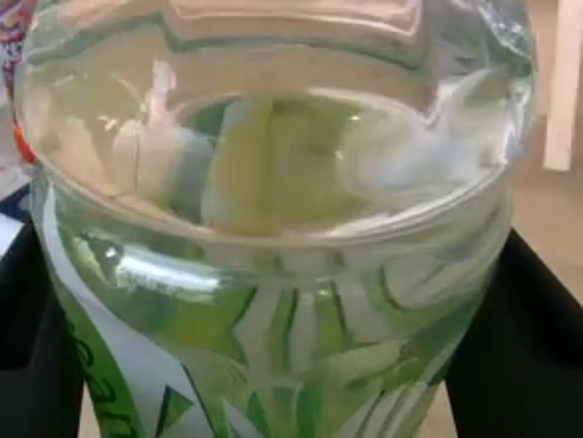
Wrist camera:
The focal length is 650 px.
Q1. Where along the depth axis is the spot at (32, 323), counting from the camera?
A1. 8.6 centimetres.

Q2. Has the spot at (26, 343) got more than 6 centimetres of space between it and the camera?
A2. Yes.

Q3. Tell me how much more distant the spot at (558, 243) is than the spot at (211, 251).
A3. 36.9 centimetres.

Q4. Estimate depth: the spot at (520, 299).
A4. 9.7 centimetres.

